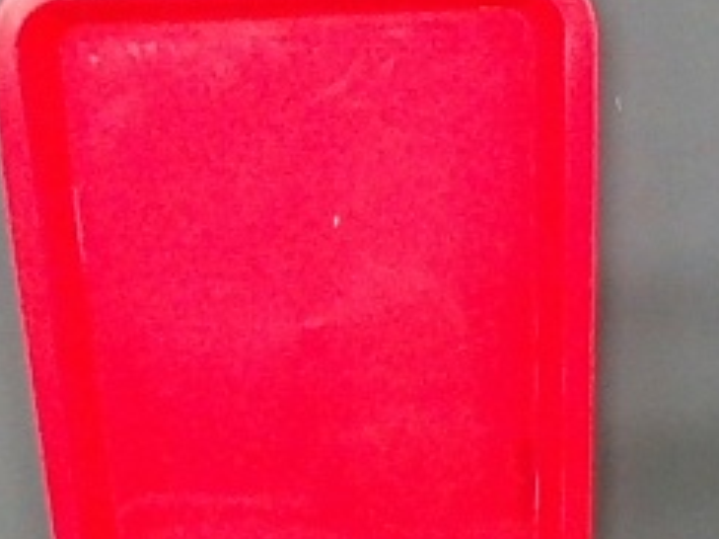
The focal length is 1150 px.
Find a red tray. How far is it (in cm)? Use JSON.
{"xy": [303, 182], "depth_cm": 53.8}
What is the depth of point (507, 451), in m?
0.578
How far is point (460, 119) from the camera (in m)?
0.529
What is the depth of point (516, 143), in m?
0.532
